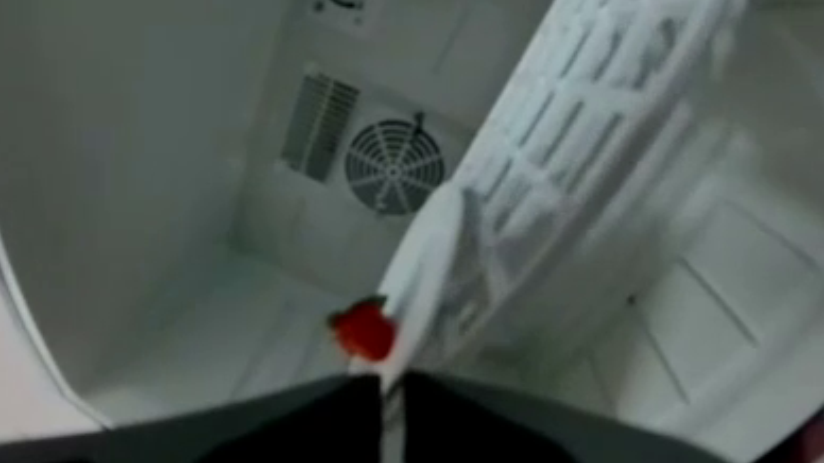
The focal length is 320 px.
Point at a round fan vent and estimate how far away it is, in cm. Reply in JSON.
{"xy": [393, 162], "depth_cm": 24.9}
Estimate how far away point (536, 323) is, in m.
0.32
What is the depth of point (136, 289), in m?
0.20
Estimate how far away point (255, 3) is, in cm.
17.3
